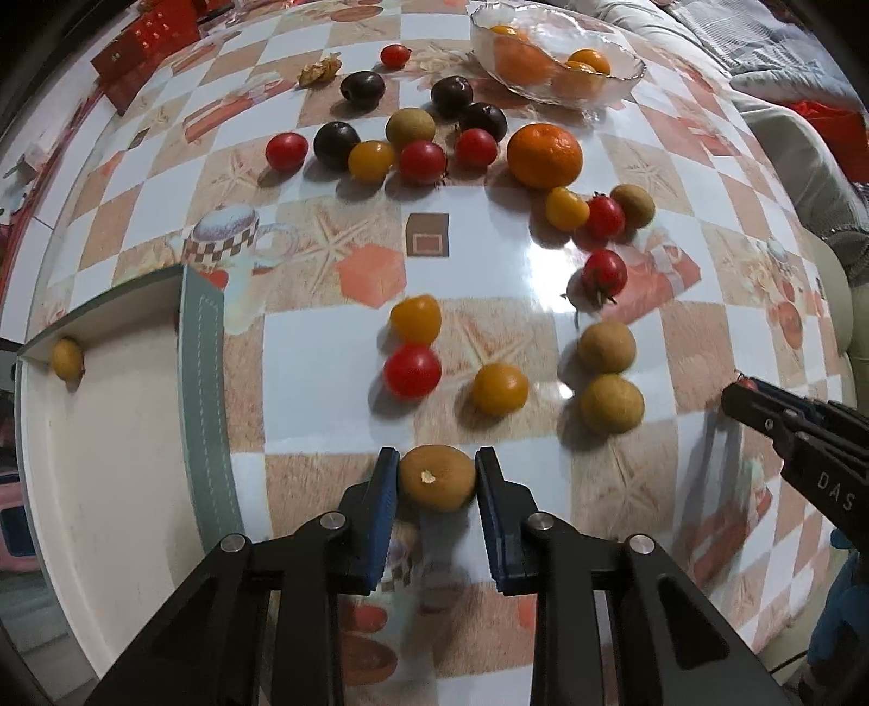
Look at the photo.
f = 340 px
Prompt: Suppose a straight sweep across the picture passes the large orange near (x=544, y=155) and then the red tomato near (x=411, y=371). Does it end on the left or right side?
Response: Left

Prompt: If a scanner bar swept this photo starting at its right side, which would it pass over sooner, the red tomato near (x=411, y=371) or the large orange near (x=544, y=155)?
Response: The large orange

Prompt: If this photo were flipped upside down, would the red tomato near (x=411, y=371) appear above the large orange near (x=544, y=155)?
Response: Yes

